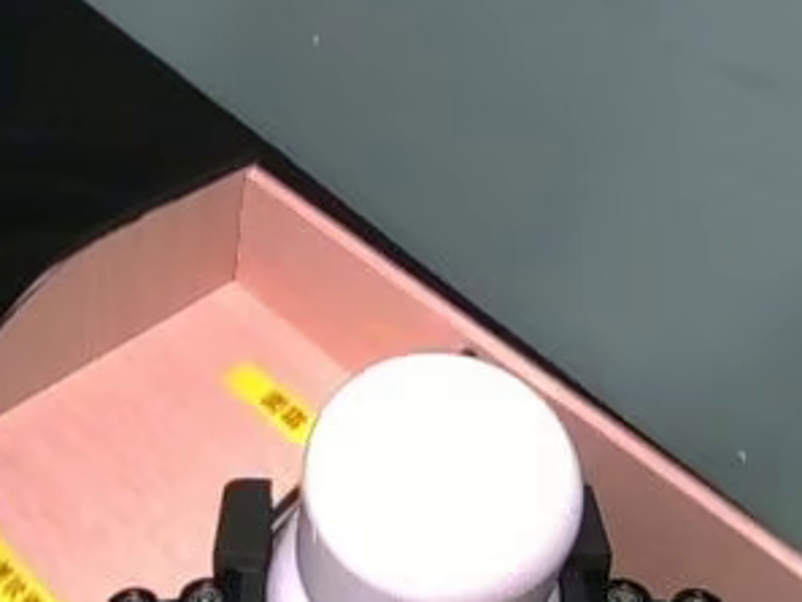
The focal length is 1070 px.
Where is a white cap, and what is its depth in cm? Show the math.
Pixel: (438, 500)
Edges: (303, 501), (577, 530)
Size in pixels = √((577 − 303)² + (530 − 501)²) = 276 px
Actual size ≈ 3.2 cm
Depth = focal length × actual size ÷ size in pixels = 1070 × 3.2 ÷ 276 = 12.4 cm
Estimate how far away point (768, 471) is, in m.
0.459
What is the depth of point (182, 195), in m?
0.358
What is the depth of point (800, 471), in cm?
44.7
